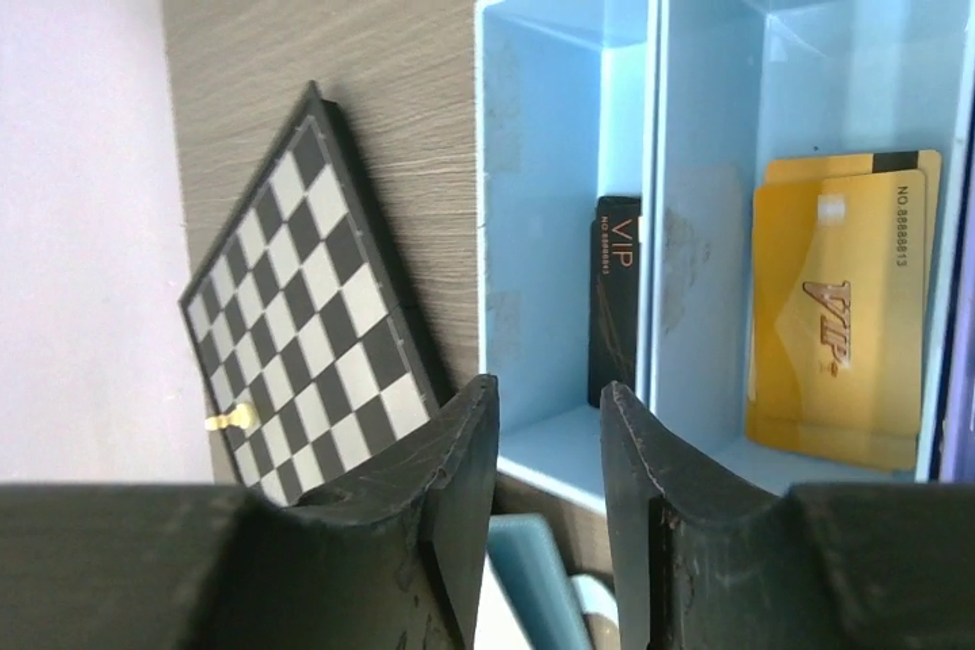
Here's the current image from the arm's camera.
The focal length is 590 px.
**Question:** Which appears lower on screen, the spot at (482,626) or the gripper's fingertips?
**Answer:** The spot at (482,626).

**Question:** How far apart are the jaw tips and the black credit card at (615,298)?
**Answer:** 11.4 centimeters.

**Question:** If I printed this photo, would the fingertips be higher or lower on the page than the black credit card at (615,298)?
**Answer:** Lower.

